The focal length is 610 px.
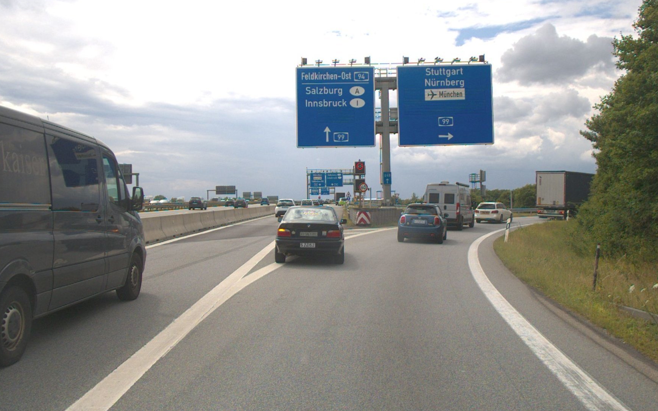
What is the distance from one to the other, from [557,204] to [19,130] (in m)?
51.2

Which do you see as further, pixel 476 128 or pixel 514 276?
pixel 476 128

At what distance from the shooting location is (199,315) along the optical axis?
8058mm

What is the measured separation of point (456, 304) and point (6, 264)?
6246mm

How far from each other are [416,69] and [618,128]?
28181 mm

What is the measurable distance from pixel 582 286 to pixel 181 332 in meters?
6.33

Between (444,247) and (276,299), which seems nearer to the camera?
(276,299)

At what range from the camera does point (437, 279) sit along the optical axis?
39.9 feet

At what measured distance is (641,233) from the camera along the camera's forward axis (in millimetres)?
17892

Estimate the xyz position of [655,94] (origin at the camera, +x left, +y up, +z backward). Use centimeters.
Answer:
(-861, 279, -1613)

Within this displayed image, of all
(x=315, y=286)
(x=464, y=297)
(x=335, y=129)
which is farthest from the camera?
(x=335, y=129)

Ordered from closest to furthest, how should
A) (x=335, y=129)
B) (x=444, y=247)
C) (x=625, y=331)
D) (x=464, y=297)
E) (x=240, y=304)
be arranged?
(x=625, y=331) → (x=240, y=304) → (x=464, y=297) → (x=444, y=247) → (x=335, y=129)

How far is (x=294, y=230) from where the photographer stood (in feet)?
45.5

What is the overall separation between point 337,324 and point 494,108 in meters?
40.0

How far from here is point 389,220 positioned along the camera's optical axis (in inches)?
1497

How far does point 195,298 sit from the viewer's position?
31.3ft

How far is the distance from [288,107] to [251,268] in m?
31.9

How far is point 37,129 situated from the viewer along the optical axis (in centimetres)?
617

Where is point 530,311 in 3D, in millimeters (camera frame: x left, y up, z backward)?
(-2852, -1427, -8711)

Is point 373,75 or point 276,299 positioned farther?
point 373,75

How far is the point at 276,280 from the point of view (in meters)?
11.5

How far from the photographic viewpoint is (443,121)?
44.8 m

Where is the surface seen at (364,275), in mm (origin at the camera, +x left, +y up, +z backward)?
(-729, -1369, -12517)
